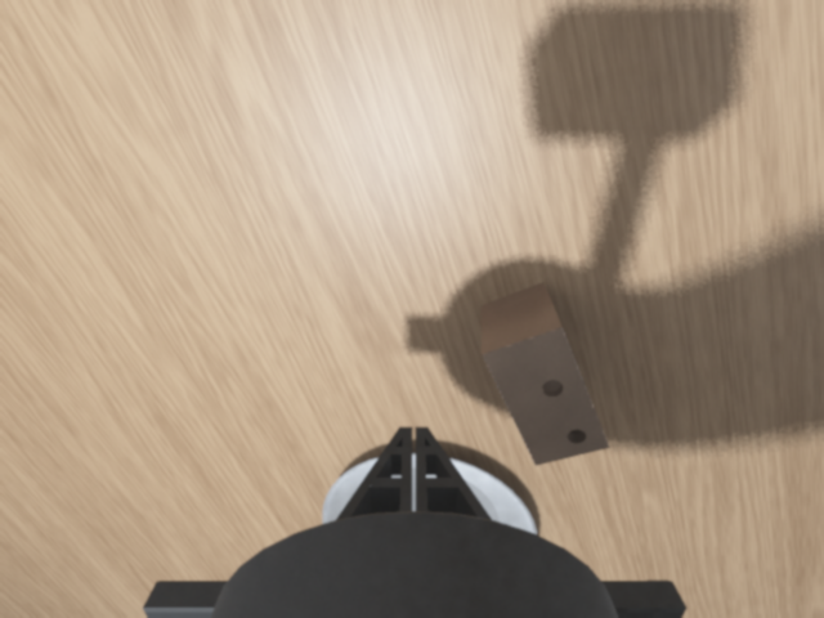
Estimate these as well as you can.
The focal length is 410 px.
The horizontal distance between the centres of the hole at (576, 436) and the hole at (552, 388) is 0.028 meters.
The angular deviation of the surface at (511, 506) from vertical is 62°.
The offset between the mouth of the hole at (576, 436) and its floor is 0.007 meters.
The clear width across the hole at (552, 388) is 0.009 meters.
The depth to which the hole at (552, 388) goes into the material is 0.004 meters.
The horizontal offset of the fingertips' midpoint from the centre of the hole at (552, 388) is 0.054 meters.
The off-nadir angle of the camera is 26°.
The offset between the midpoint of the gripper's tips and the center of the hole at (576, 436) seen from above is 0.075 meters.
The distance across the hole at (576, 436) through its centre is 0.008 meters.
